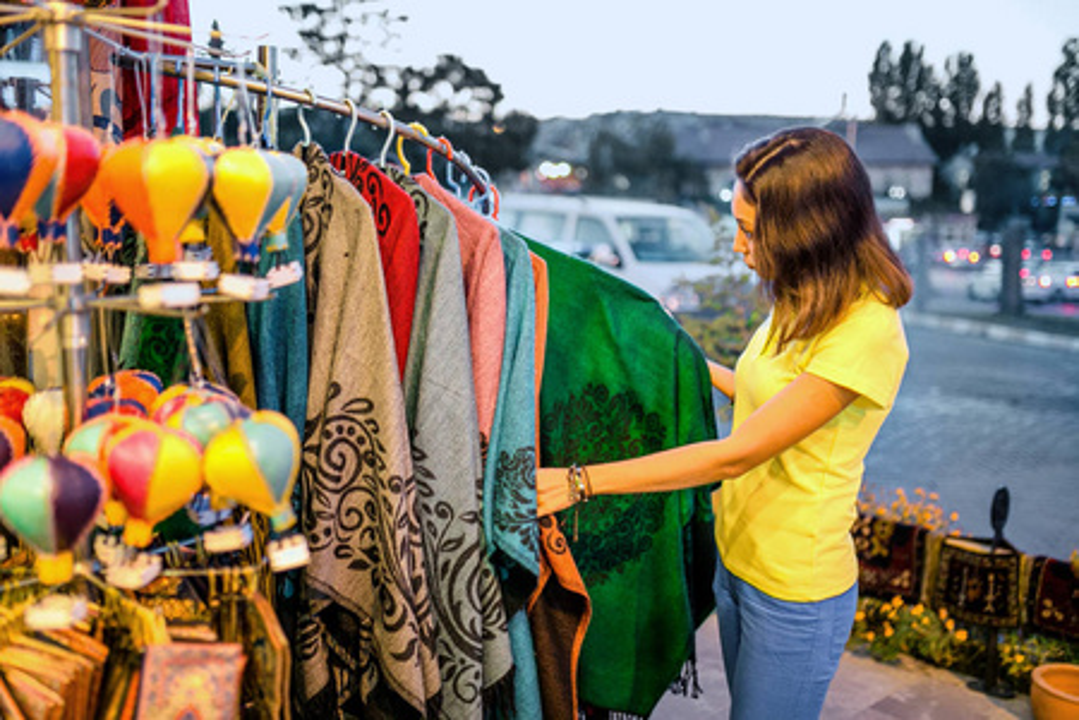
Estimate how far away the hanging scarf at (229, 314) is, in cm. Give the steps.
Opposite edges: (213, 210), (241, 401)
Actual size ≈ 26.8 cm
Size in the image = √((241 - 213)² + (401 - 210)²) = 193 px
Focal length ≈ 920 px
Distance = focal length · actual size / size in the image = 920 · 26.8 / 193 = 127.8 cm
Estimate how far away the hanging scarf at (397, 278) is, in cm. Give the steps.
Opposite edges: (331, 156), (403, 379)
Actual size ≈ 35.2 cm
Size in the image = √((403 - 331)² + (379 - 156)²) = 234 px
Distance = focal length · actual size / size in the image = 920 · 35.2 / 234 = 138.4 cm
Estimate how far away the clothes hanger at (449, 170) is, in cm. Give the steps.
Opposite edges: (444, 136), (456, 196)
Actual size ≈ 13.1 cm
Size in the image = √((456 - 444)² + (196 - 136)²) = 61 px
Distance = focal length · actual size / size in the image = 920 · 13.1 / 61 = 197.6 cm
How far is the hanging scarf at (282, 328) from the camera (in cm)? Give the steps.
Opposite edges: (292, 223), (301, 438)
Actual size ≈ 30.9 cm
Size in the image = √((301 - 292)² + (438 - 223)²) = 215 px
Distance = focal length · actual size / size in the image = 920 · 30.9 / 215 = 132.2 cm
